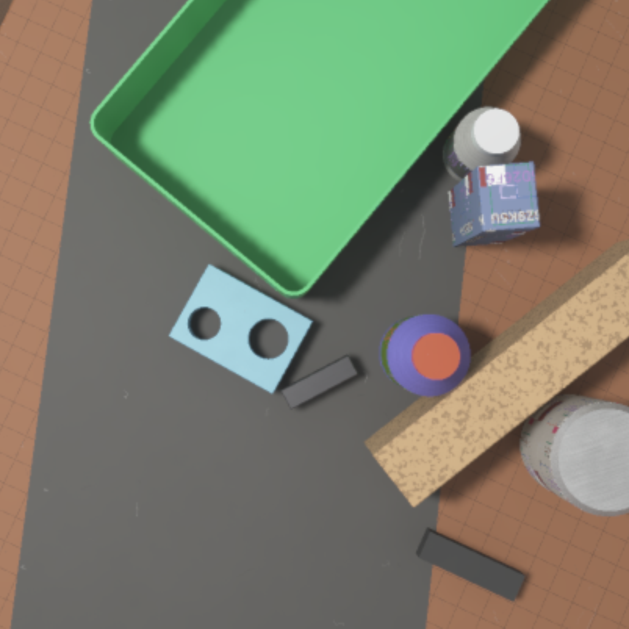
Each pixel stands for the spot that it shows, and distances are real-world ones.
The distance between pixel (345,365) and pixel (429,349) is 11 cm.
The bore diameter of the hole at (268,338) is 3 cm.
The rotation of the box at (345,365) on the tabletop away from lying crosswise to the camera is 28 degrees.
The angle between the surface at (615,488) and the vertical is 90 degrees.
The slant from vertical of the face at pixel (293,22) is 90 degrees.
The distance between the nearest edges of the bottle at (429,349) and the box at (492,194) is 6 cm.
